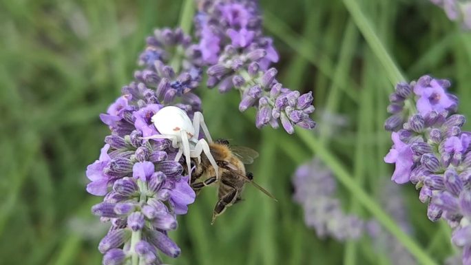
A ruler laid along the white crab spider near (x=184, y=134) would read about 1.2 centimetres.
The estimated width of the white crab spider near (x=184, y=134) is 0.6 centimetres.
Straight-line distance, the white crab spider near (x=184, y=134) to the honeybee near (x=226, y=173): 2.0 centimetres.
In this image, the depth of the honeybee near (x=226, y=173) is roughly 14.9 centimetres.
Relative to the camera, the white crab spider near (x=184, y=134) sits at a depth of 13.1 centimetres.
